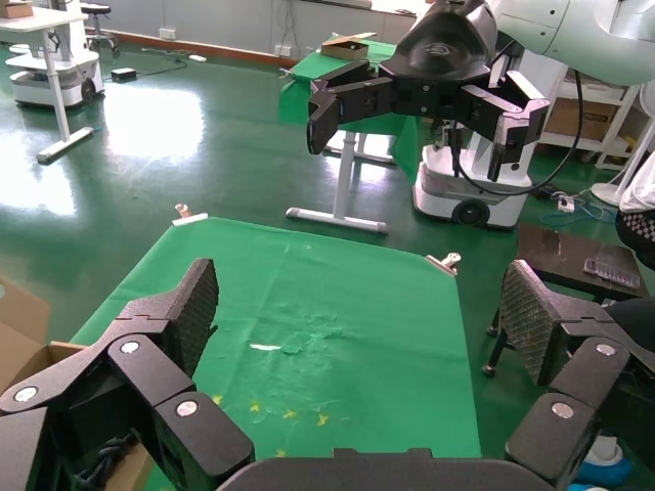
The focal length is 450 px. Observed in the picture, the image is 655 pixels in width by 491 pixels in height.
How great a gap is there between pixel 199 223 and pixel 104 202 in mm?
1620

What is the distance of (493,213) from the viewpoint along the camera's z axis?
96.43 inches

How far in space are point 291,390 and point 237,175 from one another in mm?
2207

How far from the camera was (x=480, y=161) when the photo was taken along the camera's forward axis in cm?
236.0

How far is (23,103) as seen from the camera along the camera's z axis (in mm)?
3332

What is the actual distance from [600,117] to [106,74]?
164.88 inches

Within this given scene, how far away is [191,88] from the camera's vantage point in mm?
3968

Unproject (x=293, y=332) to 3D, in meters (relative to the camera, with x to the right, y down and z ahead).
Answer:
(-0.055, 0.140, 0.709)

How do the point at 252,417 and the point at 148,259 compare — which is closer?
the point at 252,417

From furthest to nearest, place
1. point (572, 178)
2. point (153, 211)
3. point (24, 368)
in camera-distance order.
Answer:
point (572, 178) > point (153, 211) > point (24, 368)

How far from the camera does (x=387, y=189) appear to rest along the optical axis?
2.797 metres

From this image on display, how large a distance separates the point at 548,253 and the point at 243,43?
4.222 metres

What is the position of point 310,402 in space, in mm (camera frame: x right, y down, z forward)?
(-23, 214, 603)

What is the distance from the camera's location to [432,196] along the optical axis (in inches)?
95.56

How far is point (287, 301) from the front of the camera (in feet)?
2.523

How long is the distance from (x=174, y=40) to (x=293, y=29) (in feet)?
4.257

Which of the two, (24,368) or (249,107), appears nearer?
(24,368)

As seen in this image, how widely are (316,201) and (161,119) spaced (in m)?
1.573

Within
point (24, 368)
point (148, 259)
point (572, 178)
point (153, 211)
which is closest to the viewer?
point (24, 368)

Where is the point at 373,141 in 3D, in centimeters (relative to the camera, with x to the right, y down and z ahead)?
(34.0, -77.5, 333.6)

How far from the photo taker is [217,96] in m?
3.857

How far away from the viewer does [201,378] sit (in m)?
0.618

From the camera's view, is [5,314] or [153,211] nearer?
[5,314]
